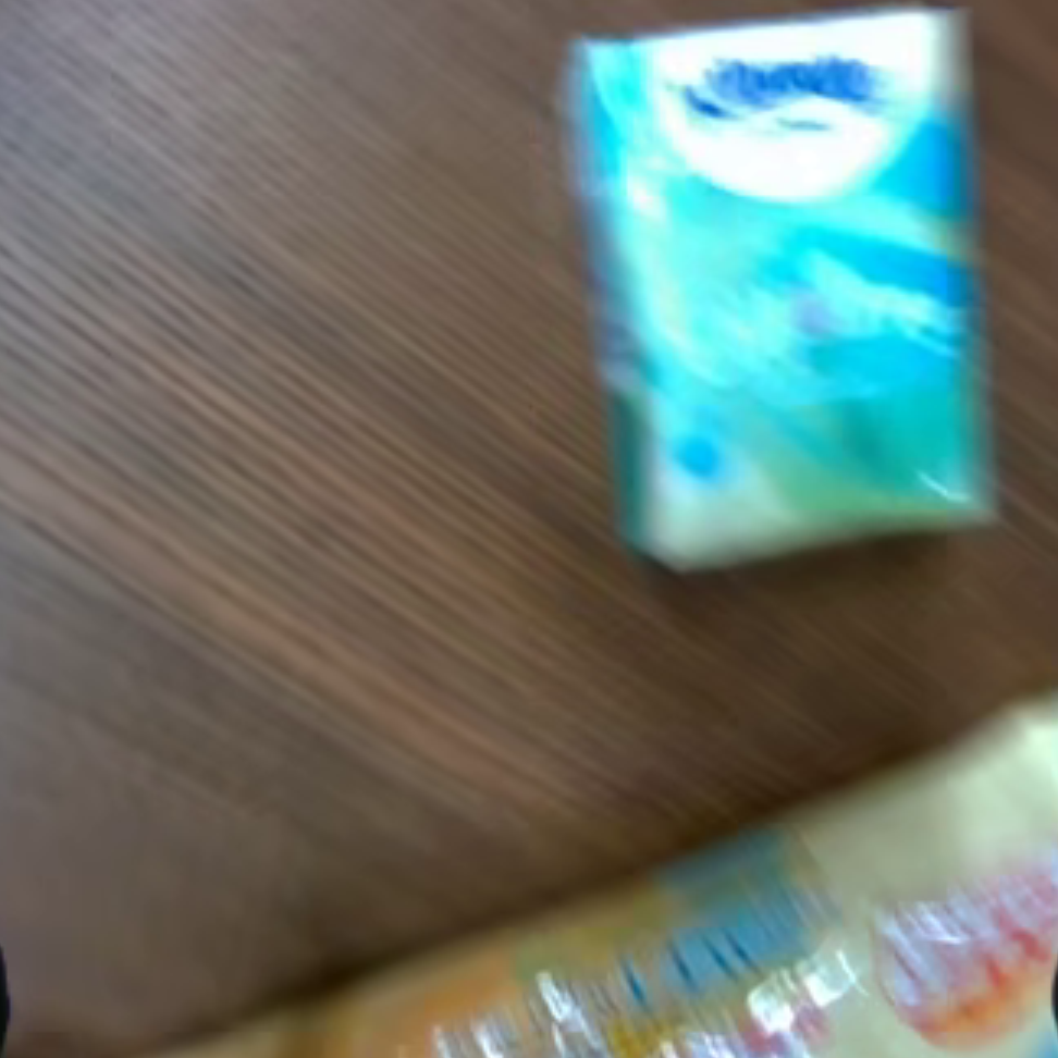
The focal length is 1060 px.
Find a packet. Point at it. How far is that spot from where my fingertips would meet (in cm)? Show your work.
Where the fingertips would meet: at (521, 952), depth ≈ 9.5 cm
Packet: at (772, 151), depth ≈ 14.8 cm
Ahead = object depth - fingertip depth = 14.8 - 9.5 = 5.3 cm
Right of the fingertips ≈ 3.5 cm
Down from the fingertips ≈ -9.3 cm
Distance = √(ahead² + right² + down²) = √(5.3² + 3.5² + (-9.3)²) = 11.3 cm
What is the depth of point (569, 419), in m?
0.177
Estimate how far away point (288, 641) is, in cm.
17.7
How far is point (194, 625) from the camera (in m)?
0.174
